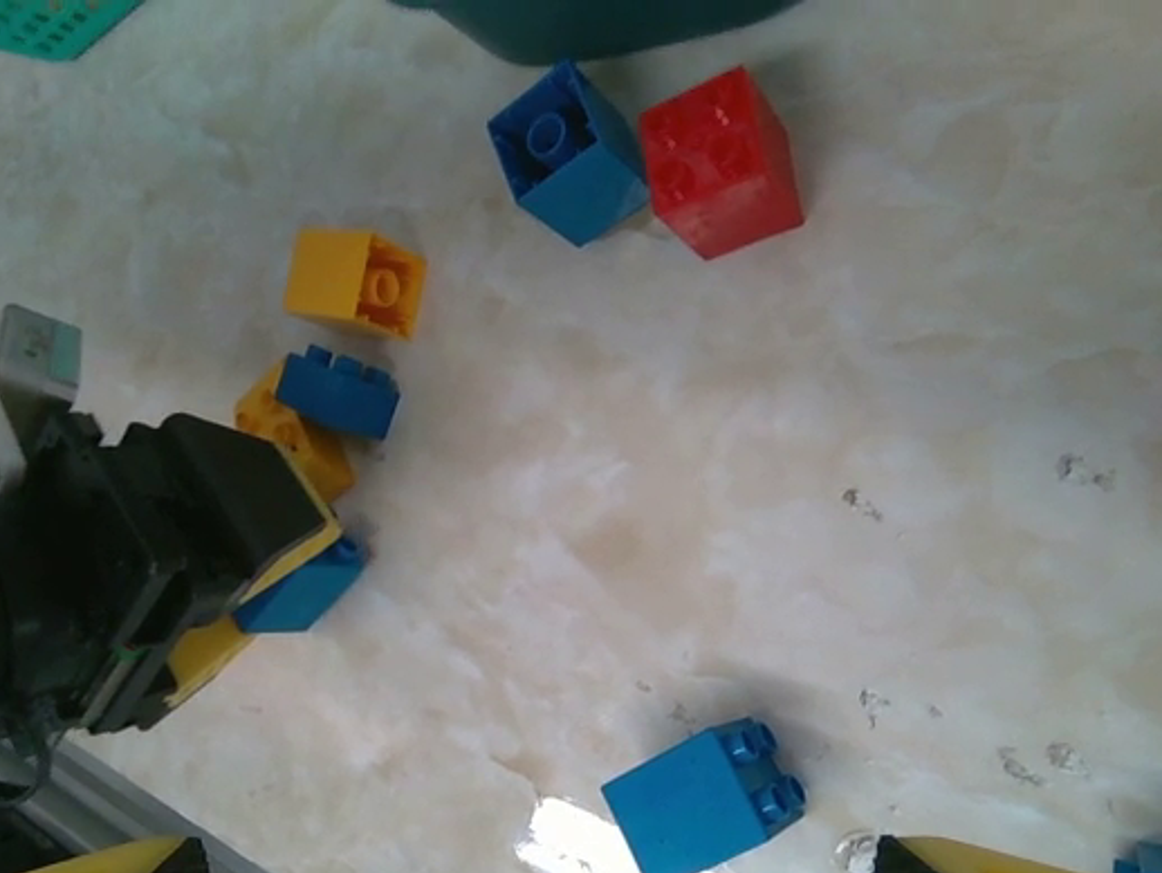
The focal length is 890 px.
<question>How wide does the hand have to open to take the loose blue lego (m)?</question>
<answer>0.031 m</answer>
<question>What's the distance from my viewpoint to the loose blue lego (m)?</question>
<answer>0.231 m</answer>
<question>What is the longest dimension of the loose blue lego (m)?</question>
<answer>0.047 m</answer>
